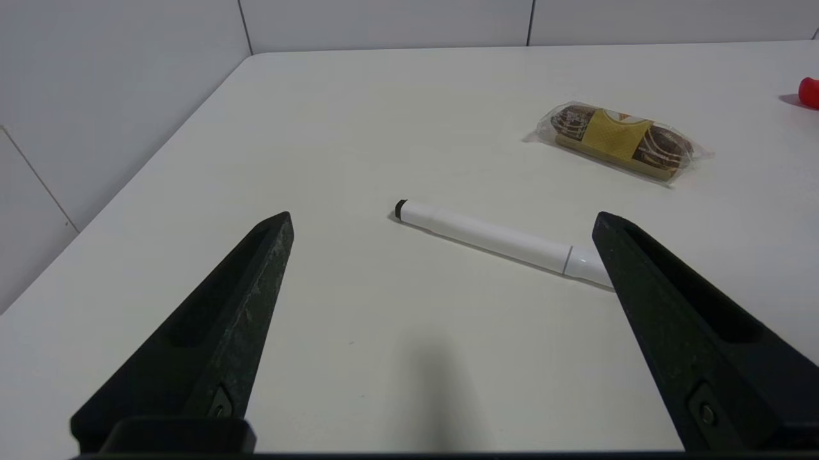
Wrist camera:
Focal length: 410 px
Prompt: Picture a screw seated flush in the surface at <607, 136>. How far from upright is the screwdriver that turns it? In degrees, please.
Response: 69 degrees

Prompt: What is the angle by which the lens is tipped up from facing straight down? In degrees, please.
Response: 50 degrees

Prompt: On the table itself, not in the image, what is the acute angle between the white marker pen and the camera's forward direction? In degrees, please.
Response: 63 degrees

